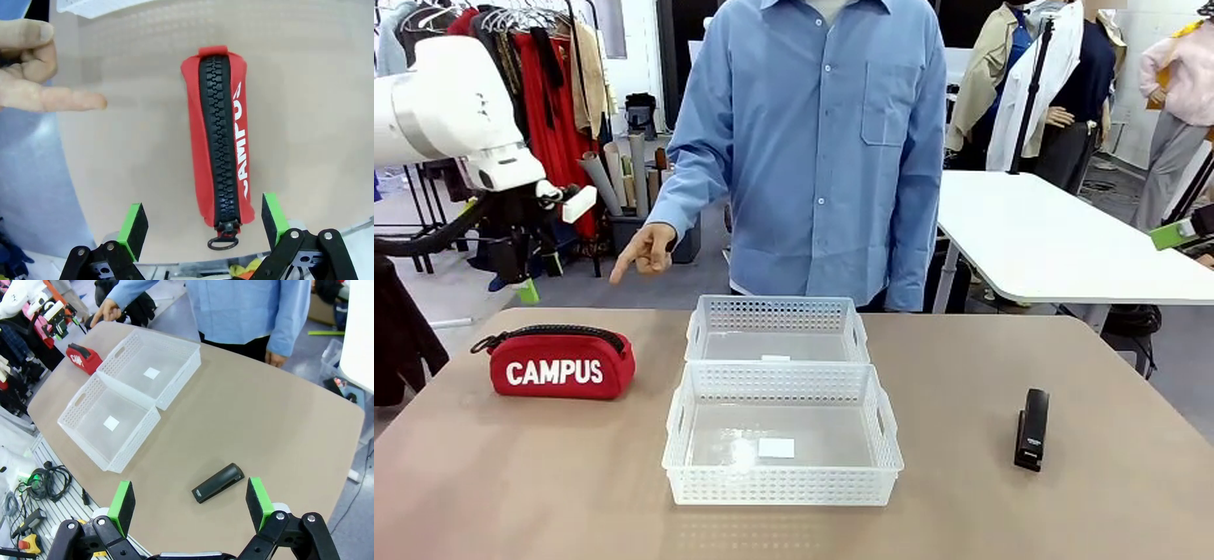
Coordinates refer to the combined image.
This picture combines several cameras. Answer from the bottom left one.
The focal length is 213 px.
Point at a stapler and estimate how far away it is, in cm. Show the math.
Position in the image: (217, 482)
Endpoints: (194, 497), (240, 468)
Size in the image = √((240 - 194)² + (497 - 468)²) = 54 px
Actual size ≈ 11.6 cm
Distance = focal length · actual size / size in the image = 213 · 11.6 / 54 = 45.8 cm
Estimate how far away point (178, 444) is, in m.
0.542
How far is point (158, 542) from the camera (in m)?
0.444
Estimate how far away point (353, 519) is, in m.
0.998
